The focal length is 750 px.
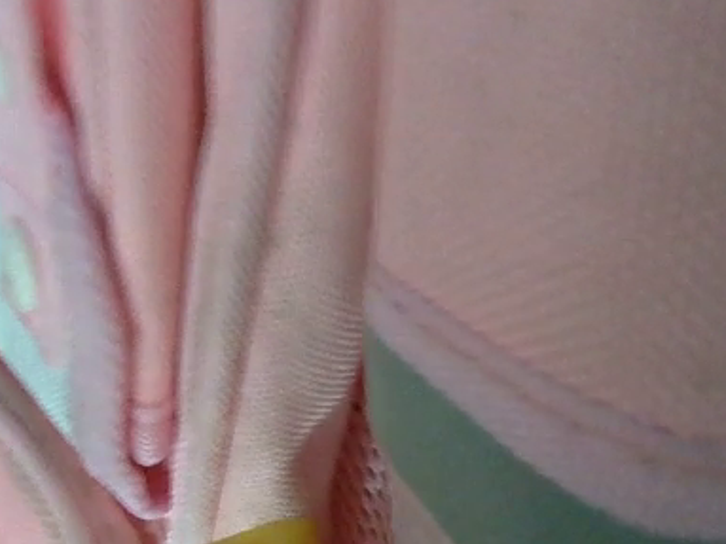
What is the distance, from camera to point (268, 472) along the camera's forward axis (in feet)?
0.312

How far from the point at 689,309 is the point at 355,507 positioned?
0.055m

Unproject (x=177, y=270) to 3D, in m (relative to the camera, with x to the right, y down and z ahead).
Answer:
(-0.024, 0.000, 0.101)

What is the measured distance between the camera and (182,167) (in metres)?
0.094

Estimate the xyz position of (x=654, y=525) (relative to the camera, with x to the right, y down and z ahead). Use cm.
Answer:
(2.1, 1.8, 5.2)

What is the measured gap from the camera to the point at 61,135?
0.107 meters

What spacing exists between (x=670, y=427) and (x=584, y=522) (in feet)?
0.033

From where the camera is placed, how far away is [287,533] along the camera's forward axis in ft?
0.278

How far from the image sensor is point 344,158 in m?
0.074

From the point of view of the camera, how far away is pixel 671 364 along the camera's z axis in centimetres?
5.0

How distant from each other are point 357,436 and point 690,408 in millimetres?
47

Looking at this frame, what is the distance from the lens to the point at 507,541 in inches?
2.26

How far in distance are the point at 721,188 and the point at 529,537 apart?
30 millimetres

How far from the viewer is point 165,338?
0.106 m

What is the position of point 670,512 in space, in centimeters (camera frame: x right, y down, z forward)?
(2.2, 1.7, 5.1)

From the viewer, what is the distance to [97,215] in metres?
0.107

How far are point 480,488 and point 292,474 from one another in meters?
0.041
